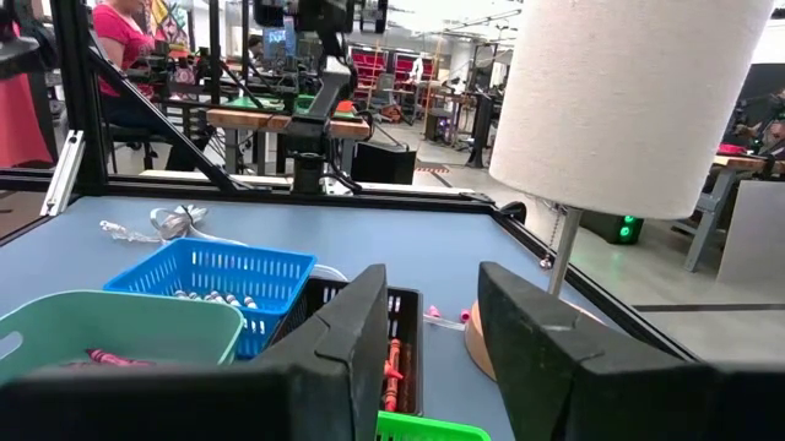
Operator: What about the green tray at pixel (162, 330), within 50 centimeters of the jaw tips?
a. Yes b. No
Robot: a
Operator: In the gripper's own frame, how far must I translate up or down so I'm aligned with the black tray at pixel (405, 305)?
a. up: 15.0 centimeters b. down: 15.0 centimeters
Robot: b
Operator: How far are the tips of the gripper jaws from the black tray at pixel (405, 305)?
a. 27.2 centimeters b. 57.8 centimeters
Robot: a
